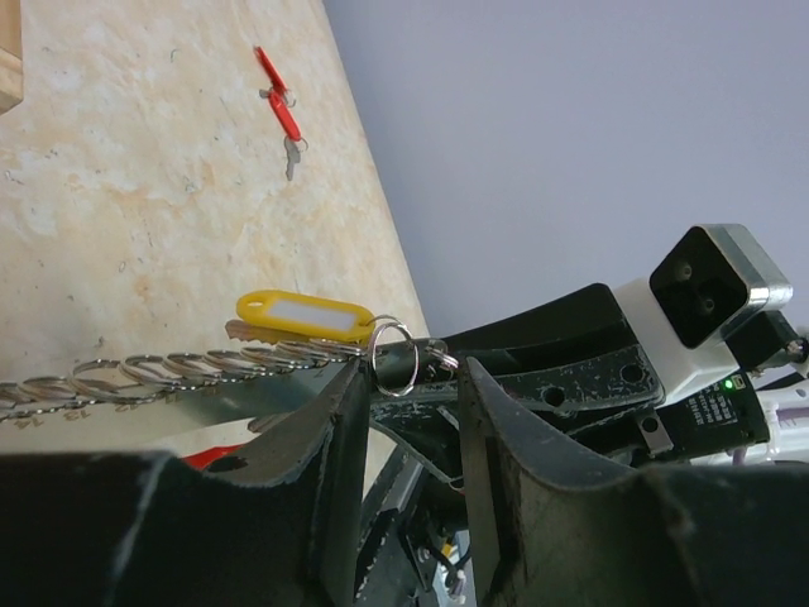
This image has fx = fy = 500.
**Question:** How long do you think the yellow-tagged key is, in centimetres? A rough figure will do. Answer in a sentence.
**Answer:** I'd put the yellow-tagged key at 4 cm.

**Question:** What's the distance to the yellow-tagged key from the camera position, in centimetres? A rough figure will do. Tell me briefly.
**Answer:** Maybe 16 cm.

